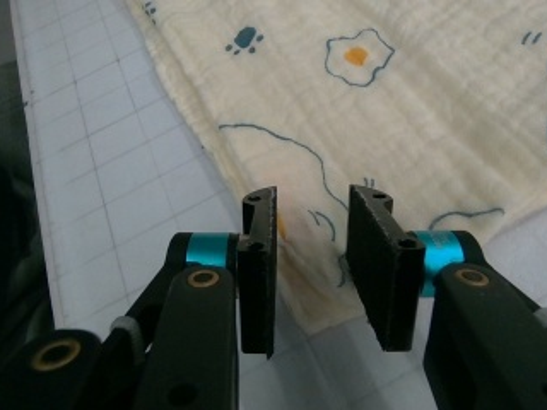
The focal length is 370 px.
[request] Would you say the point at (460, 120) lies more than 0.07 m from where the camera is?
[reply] yes
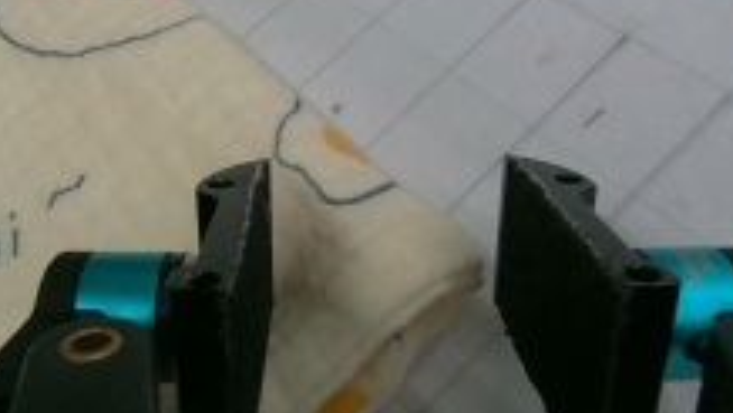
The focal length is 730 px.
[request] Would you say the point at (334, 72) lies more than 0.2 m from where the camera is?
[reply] no
